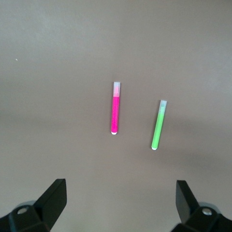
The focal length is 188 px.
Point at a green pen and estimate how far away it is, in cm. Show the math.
Pixel: (159, 125)
Edges: (153, 149), (163, 100)
Span in pixels = sqrt((163 - 153)**2 + (149 - 100)**2) = 50 px
Actual span ~ 13.0 cm
Distance = focal length * actual span / span in pixels = 188 * 13.0 / 50 = 48.9 cm
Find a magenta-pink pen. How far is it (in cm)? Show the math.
Pixel: (115, 108)
Edges: (114, 134), (117, 82)
Span in pixels = sqrt((117 - 114)**2 + (134 - 82)**2) = 52 px
Actual span ~ 13.2 cm
Distance = focal length * actual span / span in pixels = 188 * 13.2 / 52 = 47.7 cm
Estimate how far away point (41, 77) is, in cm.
44.6
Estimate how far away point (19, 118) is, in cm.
46.7
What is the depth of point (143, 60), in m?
0.446
